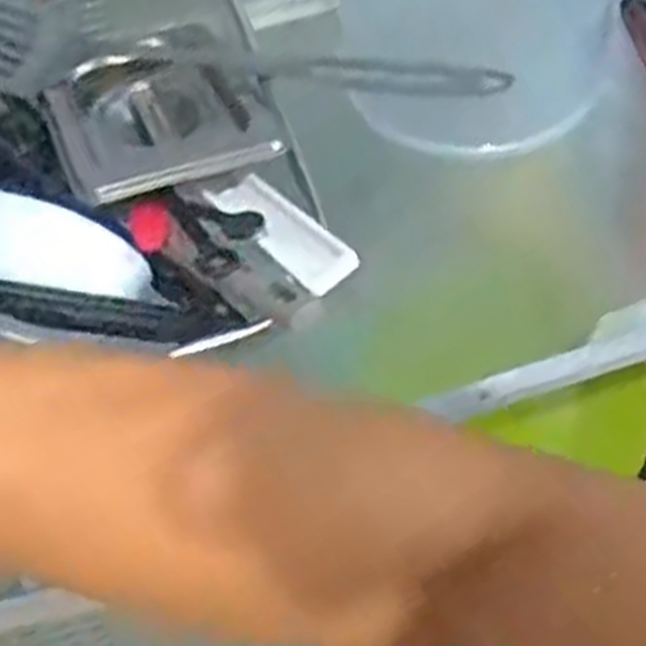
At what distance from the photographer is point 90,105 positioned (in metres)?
0.616

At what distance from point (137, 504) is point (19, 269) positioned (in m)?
0.255

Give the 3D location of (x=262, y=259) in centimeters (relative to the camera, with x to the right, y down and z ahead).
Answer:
(-2.7, -2.8, 51.0)

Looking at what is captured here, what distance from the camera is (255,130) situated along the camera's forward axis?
559mm

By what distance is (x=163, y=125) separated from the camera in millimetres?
592

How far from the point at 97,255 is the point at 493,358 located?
0.271m

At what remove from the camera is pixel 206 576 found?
296mm

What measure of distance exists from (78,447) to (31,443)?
0.038ft

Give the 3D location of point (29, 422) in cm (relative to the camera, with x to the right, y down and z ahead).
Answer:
(-7.7, 2.7, 29.5)

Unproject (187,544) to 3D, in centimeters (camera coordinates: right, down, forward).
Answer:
(-3.7, 6.1, 29.6)

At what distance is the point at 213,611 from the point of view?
0.295m

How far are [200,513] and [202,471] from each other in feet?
0.038

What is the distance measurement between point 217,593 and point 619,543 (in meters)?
0.114

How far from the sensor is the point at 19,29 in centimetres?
65.8

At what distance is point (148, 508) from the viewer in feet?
0.971

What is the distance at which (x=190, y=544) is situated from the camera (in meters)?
0.297

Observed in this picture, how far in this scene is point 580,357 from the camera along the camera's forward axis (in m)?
0.541
